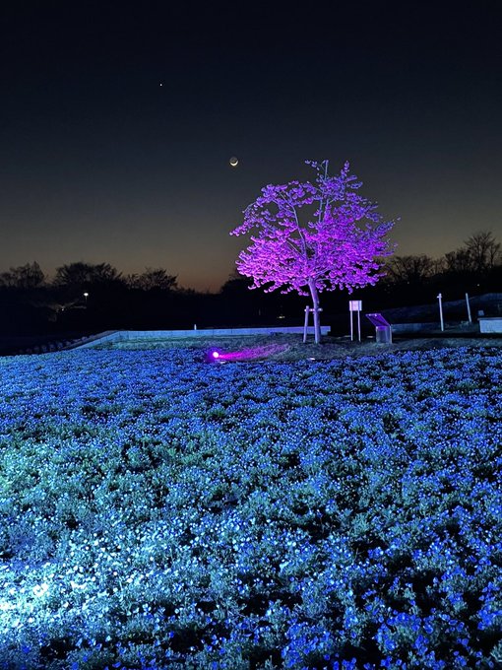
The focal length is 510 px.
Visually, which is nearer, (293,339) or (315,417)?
(315,417)

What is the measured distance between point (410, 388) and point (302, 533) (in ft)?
27.2

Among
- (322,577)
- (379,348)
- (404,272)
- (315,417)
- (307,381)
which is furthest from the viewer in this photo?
(404,272)

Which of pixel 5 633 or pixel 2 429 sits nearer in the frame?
pixel 5 633

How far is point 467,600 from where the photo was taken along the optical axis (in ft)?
16.3

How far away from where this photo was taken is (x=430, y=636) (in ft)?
14.5

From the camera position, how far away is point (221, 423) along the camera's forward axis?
37.8ft

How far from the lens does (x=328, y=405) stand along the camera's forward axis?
1263cm

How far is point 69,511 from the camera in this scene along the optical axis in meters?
7.62

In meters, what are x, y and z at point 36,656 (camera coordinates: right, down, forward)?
(-1.97, 2.96, 4.66)

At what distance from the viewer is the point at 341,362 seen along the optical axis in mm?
19766

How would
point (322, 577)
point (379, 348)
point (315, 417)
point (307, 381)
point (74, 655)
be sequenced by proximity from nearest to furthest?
point (74, 655)
point (322, 577)
point (315, 417)
point (307, 381)
point (379, 348)

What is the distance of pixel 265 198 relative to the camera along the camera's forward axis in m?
26.8

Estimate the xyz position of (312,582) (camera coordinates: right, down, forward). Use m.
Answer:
(0.66, 2.65, 5.41)

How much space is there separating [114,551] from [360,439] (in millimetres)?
5085

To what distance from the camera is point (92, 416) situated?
42.9ft

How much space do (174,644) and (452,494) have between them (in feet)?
14.1

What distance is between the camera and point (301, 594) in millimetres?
5266

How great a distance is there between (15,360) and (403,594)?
28.7 meters

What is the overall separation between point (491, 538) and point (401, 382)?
29.1 feet

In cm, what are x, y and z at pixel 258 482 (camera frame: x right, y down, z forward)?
(12, 238, 817)

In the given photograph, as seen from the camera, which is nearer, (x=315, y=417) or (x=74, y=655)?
(x=74, y=655)

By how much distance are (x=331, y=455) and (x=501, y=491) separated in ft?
9.13
